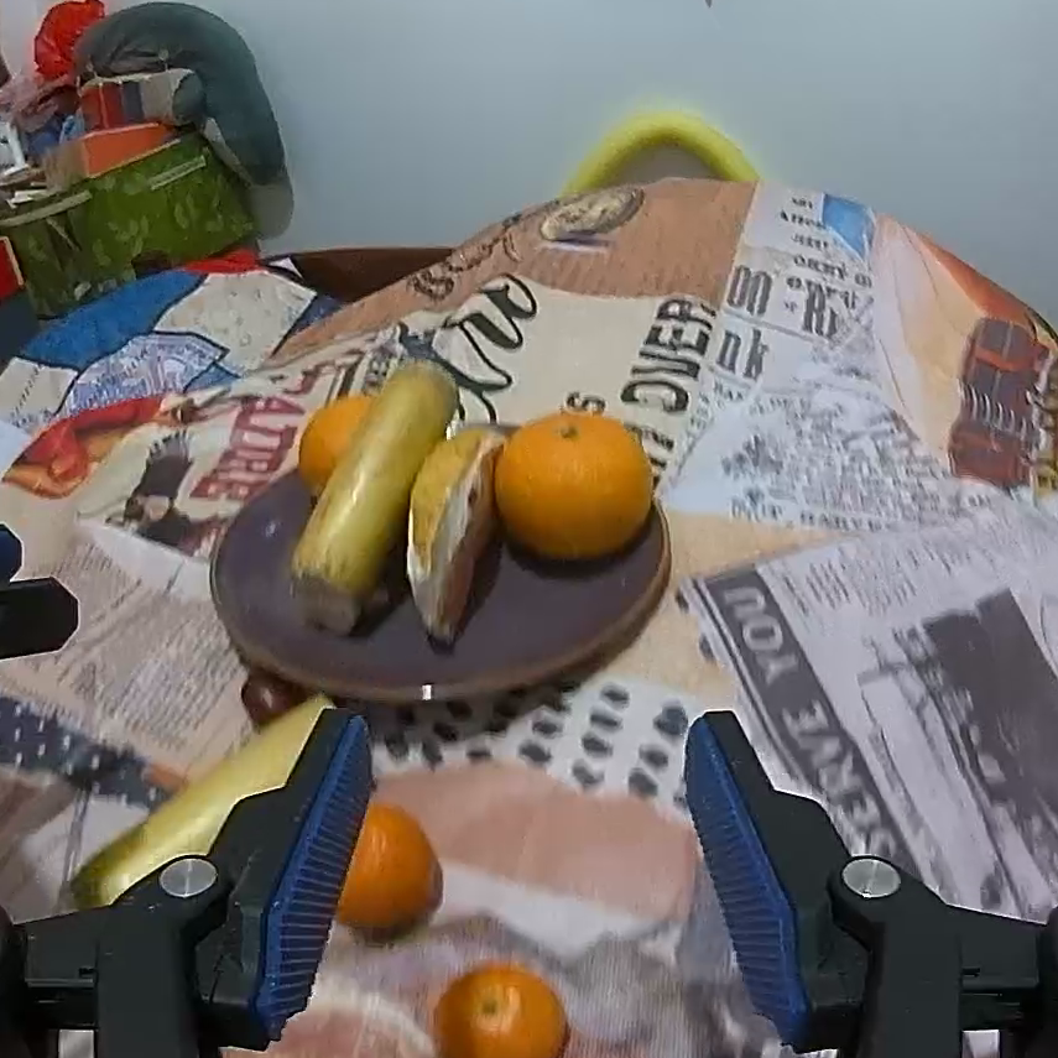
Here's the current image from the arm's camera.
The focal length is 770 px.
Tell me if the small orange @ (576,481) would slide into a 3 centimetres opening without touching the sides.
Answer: no
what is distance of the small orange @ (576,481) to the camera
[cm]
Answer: 30.0 centimetres
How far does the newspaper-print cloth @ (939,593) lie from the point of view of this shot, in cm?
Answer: 29.5 centimetres
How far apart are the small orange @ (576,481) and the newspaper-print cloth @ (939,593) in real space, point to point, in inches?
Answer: 6.5 inches
